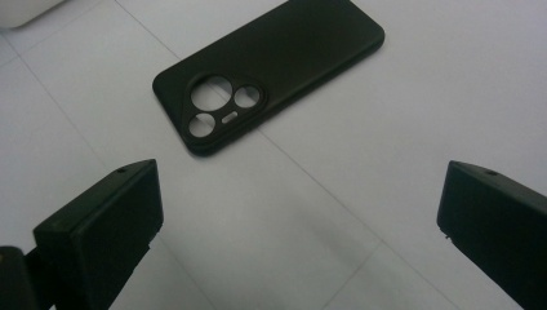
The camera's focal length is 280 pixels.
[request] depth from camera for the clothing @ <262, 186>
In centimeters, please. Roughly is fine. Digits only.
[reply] no clothing visible
[request] I want to know how far the case @ <271, 71> is from the camera. In centimeters, please. Roughly is fine. Digits only.
[reply] 20
[request] How long would a straight line from the point at <139, 132> to the point at <210, 21> be? In centimeters, please. Roughly is fine. Digits only.
[reply] 11
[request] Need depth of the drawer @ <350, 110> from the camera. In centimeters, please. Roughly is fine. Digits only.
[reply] not in the image
